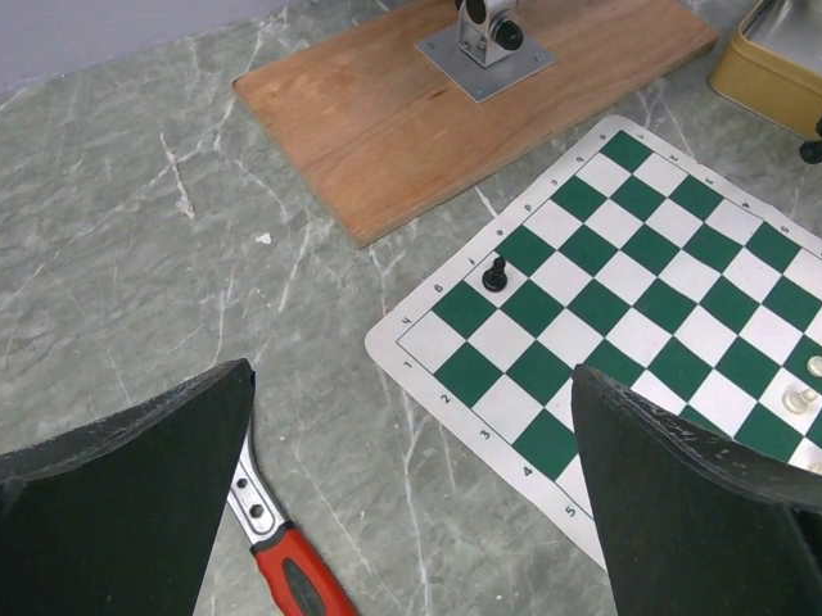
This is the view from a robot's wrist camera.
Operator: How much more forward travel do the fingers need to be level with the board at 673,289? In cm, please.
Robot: 21.1 centimeters
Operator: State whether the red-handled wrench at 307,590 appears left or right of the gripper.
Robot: left
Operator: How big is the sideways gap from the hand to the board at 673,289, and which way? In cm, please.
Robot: right: 19.5 centimeters
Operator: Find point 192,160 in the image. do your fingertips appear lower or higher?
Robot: lower
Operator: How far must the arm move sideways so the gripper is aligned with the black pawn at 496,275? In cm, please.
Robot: right: 5.3 centimeters
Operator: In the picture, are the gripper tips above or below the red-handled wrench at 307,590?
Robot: above
